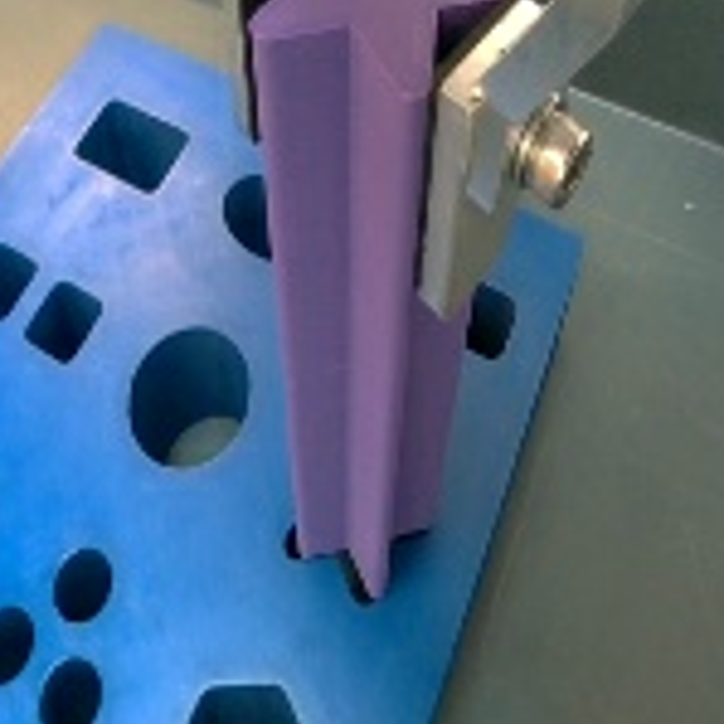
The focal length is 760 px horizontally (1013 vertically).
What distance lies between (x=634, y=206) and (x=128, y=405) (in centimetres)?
24.0

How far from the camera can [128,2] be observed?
42.6 cm

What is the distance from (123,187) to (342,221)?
186 millimetres

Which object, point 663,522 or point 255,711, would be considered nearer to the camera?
point 255,711

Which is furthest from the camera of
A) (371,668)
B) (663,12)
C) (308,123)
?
(663,12)

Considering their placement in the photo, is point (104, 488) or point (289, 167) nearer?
point (289, 167)

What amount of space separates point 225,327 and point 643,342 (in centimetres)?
17.8

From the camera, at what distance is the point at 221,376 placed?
29.2cm

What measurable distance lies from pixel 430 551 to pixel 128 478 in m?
0.100

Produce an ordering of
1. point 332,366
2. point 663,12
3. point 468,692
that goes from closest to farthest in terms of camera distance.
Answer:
point 332,366
point 468,692
point 663,12

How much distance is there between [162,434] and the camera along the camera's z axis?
0.973 ft

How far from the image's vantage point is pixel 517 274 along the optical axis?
0.282 metres

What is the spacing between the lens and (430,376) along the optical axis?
16.5cm

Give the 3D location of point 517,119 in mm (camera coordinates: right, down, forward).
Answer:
(22, -25, 106)

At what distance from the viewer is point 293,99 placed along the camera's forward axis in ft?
0.413

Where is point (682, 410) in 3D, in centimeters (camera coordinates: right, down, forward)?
(13.0, 1.5, 31.5)

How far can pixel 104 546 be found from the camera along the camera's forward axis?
240 mm

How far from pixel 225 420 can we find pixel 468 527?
116 mm

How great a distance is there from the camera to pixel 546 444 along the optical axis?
31.0 cm

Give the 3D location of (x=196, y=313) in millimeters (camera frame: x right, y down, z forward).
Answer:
(-61, -14, 277)

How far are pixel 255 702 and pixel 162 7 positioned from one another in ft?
1.017

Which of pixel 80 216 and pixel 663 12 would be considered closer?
pixel 80 216

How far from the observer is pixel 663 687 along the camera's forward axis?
0.272 m
